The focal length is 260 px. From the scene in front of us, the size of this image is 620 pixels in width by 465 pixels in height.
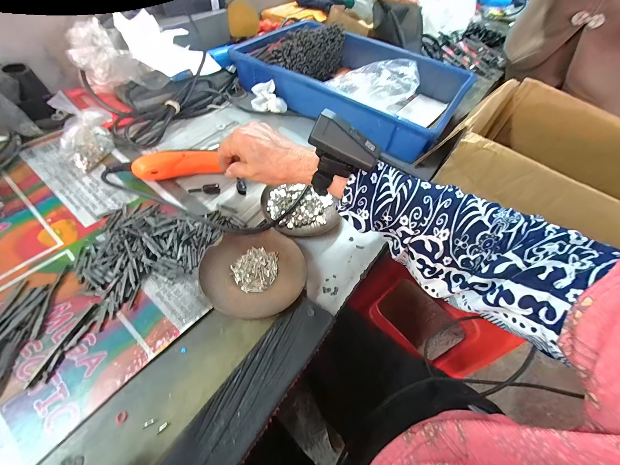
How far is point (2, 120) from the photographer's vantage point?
37.9 cm

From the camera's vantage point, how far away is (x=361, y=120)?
0.45m

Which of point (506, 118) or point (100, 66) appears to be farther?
point (506, 118)

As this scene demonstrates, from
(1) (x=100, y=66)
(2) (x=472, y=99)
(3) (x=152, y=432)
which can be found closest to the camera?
(3) (x=152, y=432)

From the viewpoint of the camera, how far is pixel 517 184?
1.070ft

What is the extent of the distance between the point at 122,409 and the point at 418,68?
740 millimetres

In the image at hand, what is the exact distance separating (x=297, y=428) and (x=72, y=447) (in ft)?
2.19

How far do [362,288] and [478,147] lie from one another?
527 millimetres

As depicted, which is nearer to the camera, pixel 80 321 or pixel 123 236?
pixel 80 321

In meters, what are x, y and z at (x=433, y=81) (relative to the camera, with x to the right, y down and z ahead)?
(0.277, -0.339, 0.585)

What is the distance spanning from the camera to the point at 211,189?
37.7 centimetres

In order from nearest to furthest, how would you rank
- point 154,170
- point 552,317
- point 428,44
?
point 552,317 < point 154,170 < point 428,44

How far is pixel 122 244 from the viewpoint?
0.978 ft

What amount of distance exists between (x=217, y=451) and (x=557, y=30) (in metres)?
1.02

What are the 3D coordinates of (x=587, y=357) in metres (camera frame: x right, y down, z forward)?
(0.168, 0.076, 0.158)

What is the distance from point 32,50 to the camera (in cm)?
42.3

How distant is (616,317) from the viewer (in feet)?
0.49

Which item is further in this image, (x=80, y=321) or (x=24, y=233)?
(x=24, y=233)

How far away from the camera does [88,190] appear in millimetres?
362

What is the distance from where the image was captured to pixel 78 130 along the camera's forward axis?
1.226 feet

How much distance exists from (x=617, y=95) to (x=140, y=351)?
1138mm

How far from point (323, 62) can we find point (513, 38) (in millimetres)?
591

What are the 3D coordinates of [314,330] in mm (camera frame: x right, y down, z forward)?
(5, 101, 268)
